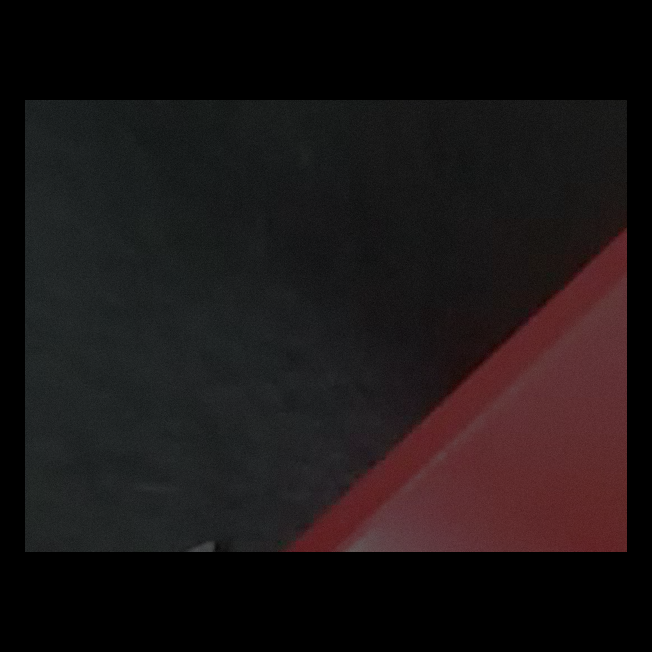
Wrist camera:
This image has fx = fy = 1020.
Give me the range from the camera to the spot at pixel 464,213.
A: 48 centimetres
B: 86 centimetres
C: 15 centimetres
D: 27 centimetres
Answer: C
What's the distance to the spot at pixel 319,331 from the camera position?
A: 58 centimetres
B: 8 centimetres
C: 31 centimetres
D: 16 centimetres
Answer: D
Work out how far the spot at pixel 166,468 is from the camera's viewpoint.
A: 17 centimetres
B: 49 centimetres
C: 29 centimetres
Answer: A
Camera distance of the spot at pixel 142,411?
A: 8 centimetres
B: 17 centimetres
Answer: B
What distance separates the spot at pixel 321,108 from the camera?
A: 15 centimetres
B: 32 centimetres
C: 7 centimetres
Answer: A
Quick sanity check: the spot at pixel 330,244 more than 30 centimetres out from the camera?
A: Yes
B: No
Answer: B
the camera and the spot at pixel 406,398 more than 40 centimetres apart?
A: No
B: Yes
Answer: A
